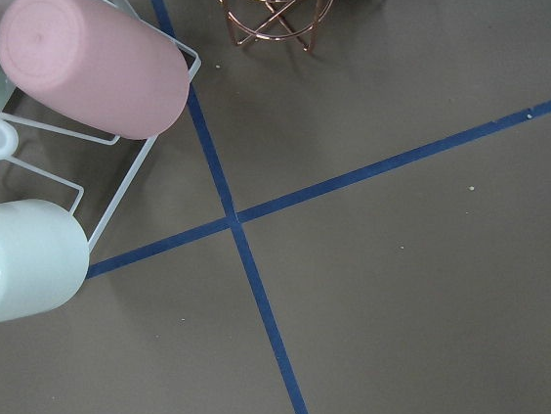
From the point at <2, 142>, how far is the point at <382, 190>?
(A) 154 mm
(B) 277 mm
(B)
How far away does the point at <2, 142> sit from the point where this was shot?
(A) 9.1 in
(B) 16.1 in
(A)
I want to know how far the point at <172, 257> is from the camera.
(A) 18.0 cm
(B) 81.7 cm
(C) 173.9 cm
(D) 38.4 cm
(D)
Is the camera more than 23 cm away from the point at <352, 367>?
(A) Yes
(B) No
(A)
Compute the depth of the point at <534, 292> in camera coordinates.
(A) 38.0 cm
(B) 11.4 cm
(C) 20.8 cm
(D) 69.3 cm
(A)
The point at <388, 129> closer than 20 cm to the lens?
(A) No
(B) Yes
(A)
